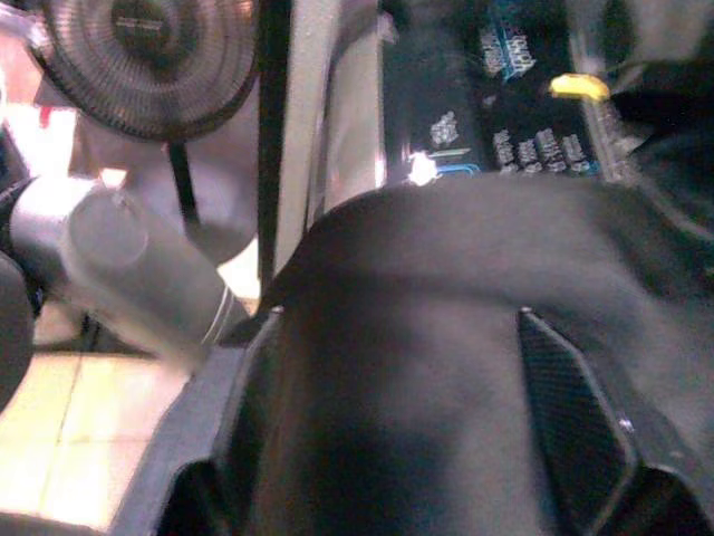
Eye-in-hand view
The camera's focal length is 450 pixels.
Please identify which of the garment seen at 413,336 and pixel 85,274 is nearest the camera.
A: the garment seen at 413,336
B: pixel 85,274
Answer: A
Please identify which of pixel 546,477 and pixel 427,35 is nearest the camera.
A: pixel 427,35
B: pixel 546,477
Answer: B
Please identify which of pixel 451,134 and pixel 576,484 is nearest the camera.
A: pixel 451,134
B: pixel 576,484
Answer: B
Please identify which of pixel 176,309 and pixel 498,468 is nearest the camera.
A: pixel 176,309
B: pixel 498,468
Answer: B
